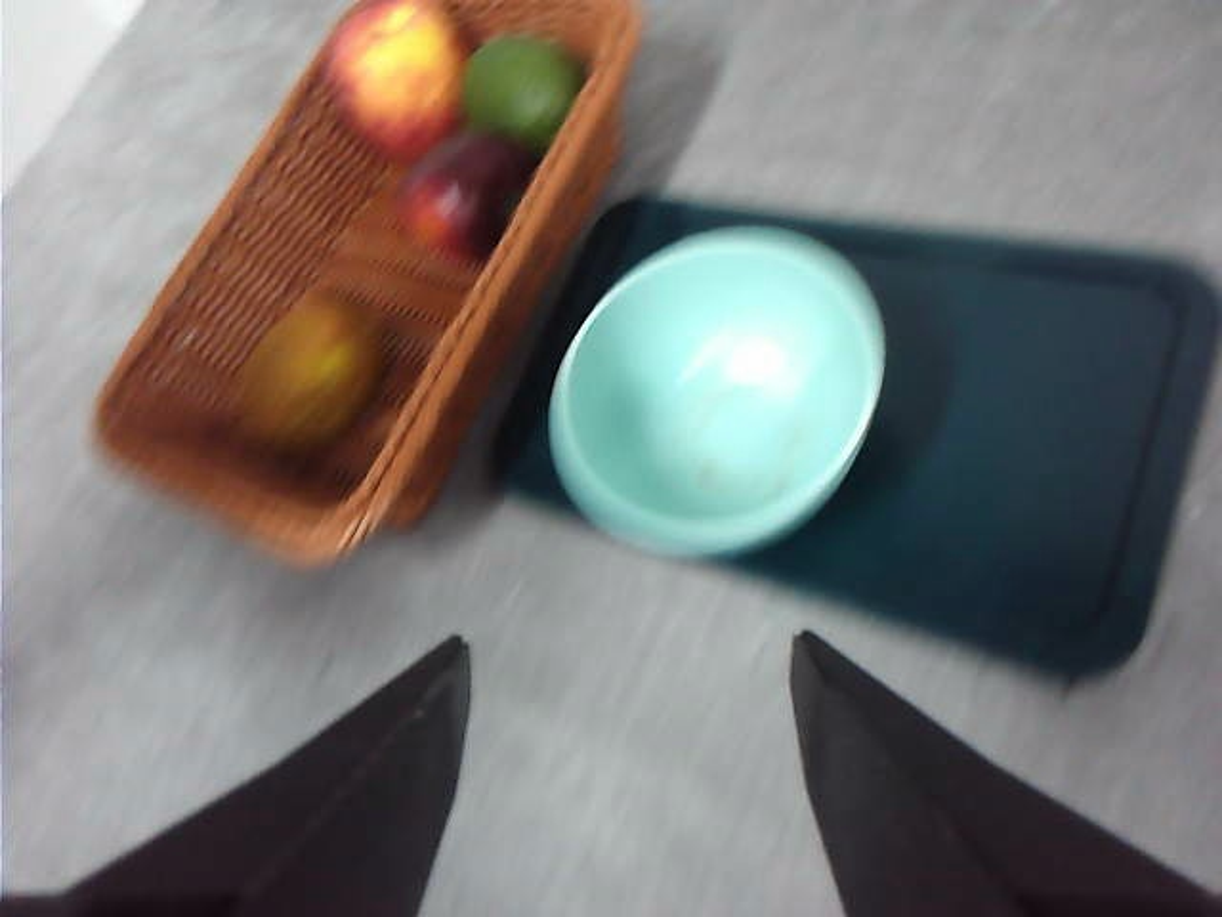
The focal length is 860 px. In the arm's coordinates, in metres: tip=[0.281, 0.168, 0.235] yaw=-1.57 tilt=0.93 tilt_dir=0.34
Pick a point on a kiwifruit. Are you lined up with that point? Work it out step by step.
Kiwifruit: pixel (306, 369)
Spot straight below the gripper: (870, 813)
Gap right in the image ≈ -0.222 m
Gap up in the image ≈ 0.191 m
Image right, in the arm's axes = (cos(yaw), sin(yaw)) = (cos(-1.57), sin(-1.57)) = (0.001, -1.000)
Image up, in the arm's axes = (-sin(yaw), cos(yaw)) = (1.000, 0.001)
Move = gap right * image right + gap up * image up = -0.222 * (0.001, -1.000) + 0.191 * (1.000, 0.001) = (0.191, 0.222) m
Goal = tip + move = (0.281, 0.168) + (0.191, 0.222) = (0.472, 0.390) m
Distance to move = sqrt(0.191^2 + 0.222^2) = 0.293 m
Lined up (within 0.02 m)? 0.293 >= 0.02, so no
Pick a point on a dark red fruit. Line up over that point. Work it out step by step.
Dark red fruit: pixel (463, 191)
Spot straight below the gripper: (870, 813)
Gap right in the image ≈ -0.138 m
Gap up in the image ≈ 0.260 m
Image right, in the arm's axes = (cos(yaw), sin(yaw)) = (cos(-1.57), sin(-1.57)) = (0.001, -1.000)
Image up, in the arm's axes = (-sin(yaw), cos(yaw)) = (1.000, 0.001)
Move = gap right * image right + gap up * image up = -0.138 * (0.001, -1.000) + 0.260 * (1.000, 0.001) = (0.260, 0.138) m
Goal = tip + move = (0.281, 0.168) + (0.260, 0.138) = (0.541, 0.306) m
Distance to move = sqrt(0.260^2 + 0.138^2) = 0.294 m
Lined up before moving (within 0.02 m)? 0.294 >= 0.02, so no
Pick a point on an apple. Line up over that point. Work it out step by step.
Apple: pixel (398, 67)
Spot straight below the gripper: (870, 813)
Gap right in the image ≈ -0.177 m
Gap up in the image ≈ 0.345 m
Image right, in the arm's axes = (cos(yaw), sin(yaw)) = (cos(-1.57), sin(-1.57)) = (0.001, -1.000)
Image up, in the arm's axes = (-sin(yaw), cos(yaw)) = (1.000, 0.001)
Move = gap right * image right + gap up * image up = -0.177 * (0.001, -1.000) + 0.345 * (1.000, 0.001) = (0.345, 0.177) m
Goal = tip + move = (0.281, 0.168) + (0.345, 0.177) = (0.626, 0.345) m
Distance to move = sqrt(0.345^2 + 0.177^2) = 0.388 m
Lined up before moving (within 0.02 m)? 0.388 >= 0.02, so no
